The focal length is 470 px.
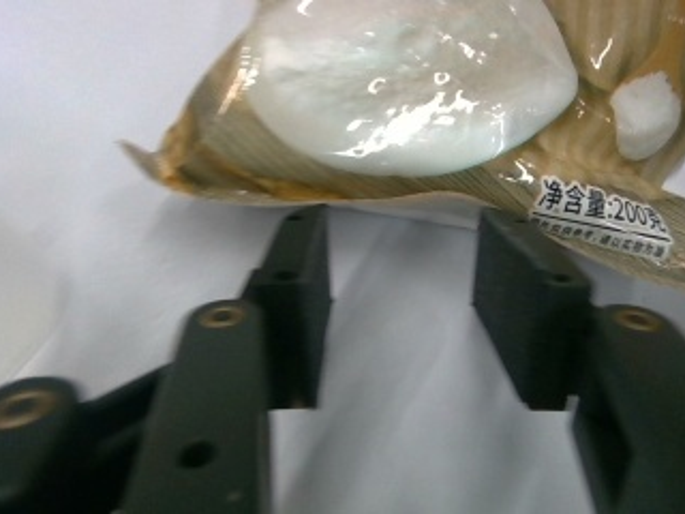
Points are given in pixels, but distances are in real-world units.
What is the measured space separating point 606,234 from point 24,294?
0.494 feet

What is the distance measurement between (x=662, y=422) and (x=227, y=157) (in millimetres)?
102

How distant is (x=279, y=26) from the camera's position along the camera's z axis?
0.395 feet

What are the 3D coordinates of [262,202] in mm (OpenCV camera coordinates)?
(-19, -13, 115)

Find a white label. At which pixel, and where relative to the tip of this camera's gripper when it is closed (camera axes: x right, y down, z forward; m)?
(604, 217), offset (0.042, -0.011, -0.010)

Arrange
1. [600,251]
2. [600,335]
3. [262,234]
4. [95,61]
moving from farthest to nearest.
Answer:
[95,61]
[262,234]
[600,251]
[600,335]

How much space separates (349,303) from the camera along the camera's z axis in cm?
12.6

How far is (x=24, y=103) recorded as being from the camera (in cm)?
16.0

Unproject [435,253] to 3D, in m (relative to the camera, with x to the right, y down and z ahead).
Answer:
(0.026, -0.001, 0.130)

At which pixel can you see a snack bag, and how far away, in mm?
(433, 118), 108 mm

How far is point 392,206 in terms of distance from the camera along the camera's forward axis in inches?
4.64

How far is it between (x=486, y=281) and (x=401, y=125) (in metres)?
0.042

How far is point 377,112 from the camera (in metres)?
0.111

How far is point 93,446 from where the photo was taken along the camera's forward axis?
6.4 cm

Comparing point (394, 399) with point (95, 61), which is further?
point (95, 61)

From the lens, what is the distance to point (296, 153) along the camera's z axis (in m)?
0.113

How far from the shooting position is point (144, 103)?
157mm

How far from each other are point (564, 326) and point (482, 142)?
0.161ft

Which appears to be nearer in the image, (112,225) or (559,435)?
(559,435)
